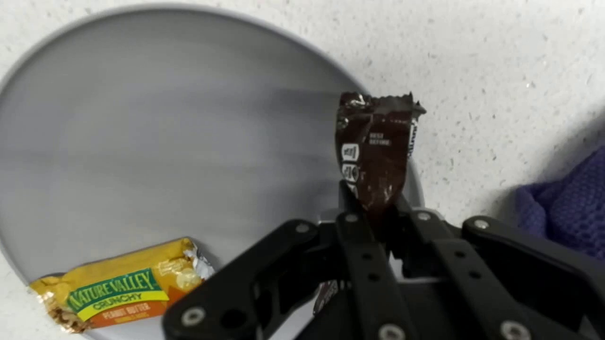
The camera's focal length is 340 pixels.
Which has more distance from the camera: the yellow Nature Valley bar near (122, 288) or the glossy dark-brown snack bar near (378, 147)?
yellow Nature Valley bar

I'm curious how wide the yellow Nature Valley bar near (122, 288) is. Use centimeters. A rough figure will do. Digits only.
4

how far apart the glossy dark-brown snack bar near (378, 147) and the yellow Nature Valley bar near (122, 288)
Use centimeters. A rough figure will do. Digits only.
18

